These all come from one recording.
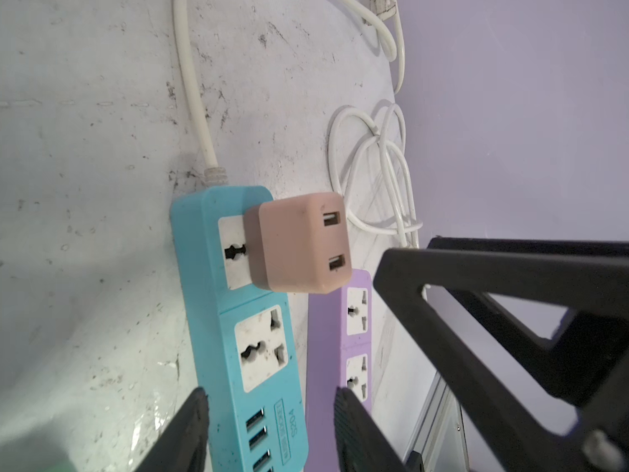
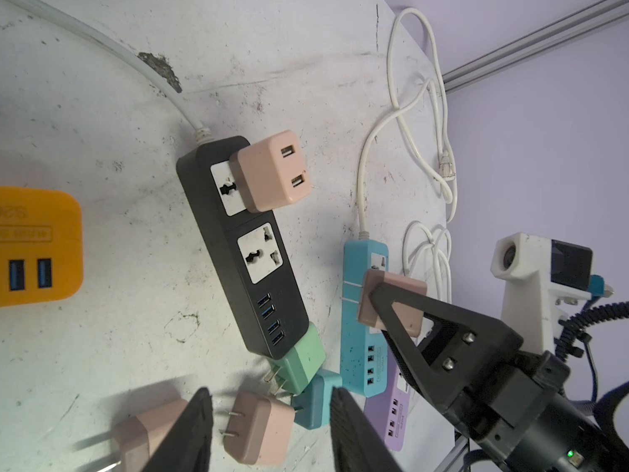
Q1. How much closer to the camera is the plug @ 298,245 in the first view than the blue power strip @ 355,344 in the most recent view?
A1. 0.187 m.

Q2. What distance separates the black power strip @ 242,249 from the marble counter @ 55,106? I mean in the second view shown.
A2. 0.134 m.

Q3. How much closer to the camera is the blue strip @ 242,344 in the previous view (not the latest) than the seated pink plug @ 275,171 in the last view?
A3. 0.027 m.

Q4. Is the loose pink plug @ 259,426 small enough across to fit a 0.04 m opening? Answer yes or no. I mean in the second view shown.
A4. No.

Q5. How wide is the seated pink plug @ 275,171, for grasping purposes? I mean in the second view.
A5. 0.048 m.

